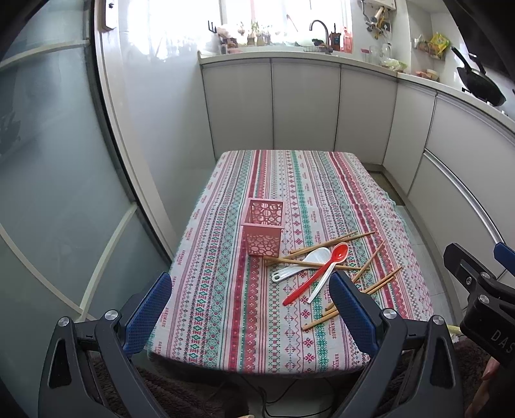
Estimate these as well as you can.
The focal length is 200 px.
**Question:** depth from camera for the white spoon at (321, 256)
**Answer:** 40.5 centimeters.

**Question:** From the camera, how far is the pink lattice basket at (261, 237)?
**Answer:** 37.8 centimeters.

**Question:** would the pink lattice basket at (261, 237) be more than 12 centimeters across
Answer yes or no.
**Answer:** No.

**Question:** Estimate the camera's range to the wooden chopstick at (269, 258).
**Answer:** 40.1 centimeters.

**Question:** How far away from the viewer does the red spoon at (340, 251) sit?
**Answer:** 39.8 centimeters.

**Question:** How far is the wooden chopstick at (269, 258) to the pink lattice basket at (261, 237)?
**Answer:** 5.5 centimeters.

